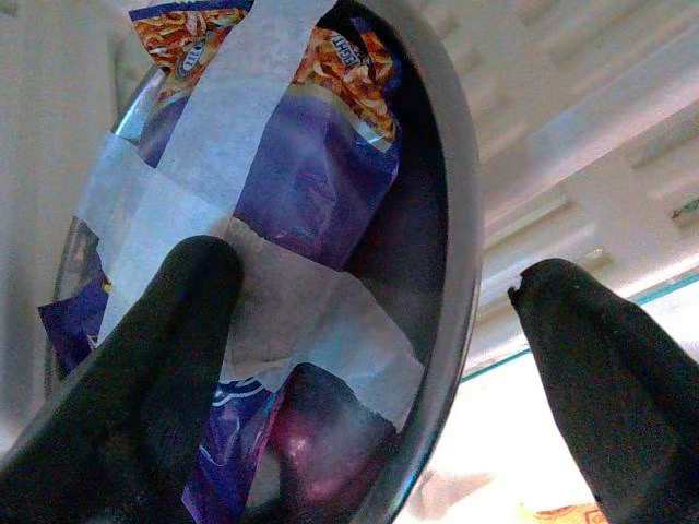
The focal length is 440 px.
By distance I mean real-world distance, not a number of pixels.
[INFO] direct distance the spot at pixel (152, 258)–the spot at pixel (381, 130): 2.7 in.
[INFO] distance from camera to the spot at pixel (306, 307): 4.0 in.
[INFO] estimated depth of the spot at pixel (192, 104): 4.5 in.
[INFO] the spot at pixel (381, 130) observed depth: 4.2 in.
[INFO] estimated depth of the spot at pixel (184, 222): 4.2 in.
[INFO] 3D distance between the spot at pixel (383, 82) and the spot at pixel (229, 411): 3.5 in.
